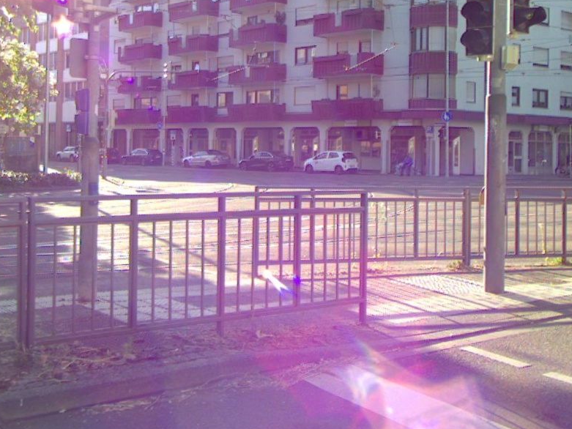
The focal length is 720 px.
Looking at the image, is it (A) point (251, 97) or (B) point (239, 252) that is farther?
(A) point (251, 97)

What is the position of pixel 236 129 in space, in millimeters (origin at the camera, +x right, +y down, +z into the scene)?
(-3890, -6331, 56289)

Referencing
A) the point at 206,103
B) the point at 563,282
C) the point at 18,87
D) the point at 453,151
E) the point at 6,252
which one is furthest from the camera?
the point at 206,103

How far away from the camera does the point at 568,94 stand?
55.7 meters

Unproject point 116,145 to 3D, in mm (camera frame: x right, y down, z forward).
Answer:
(-17768, -6816, 73526)

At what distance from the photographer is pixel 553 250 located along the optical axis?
33.2 feet

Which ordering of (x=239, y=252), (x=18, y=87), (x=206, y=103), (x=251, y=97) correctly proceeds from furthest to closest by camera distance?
(x=206, y=103) → (x=251, y=97) → (x=18, y=87) → (x=239, y=252)

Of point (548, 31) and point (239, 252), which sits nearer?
point (239, 252)

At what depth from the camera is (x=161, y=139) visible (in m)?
60.2

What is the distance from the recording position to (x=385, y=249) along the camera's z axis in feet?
34.9

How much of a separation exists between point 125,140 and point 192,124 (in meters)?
6.60

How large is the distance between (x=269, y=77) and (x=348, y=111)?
7643 mm

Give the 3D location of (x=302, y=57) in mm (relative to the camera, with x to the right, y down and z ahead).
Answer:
(1111, -10756, 51438)

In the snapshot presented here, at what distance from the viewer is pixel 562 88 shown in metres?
55.5

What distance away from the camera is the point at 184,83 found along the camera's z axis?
197ft

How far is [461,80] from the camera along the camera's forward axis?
47.2m

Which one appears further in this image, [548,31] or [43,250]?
[548,31]

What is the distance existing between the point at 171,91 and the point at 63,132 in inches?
753

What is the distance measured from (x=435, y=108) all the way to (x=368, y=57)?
5.50m

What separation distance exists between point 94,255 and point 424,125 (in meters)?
38.2

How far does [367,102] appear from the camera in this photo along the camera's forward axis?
46760mm

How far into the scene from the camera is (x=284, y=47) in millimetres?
52466

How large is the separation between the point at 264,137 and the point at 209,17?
10.7 meters
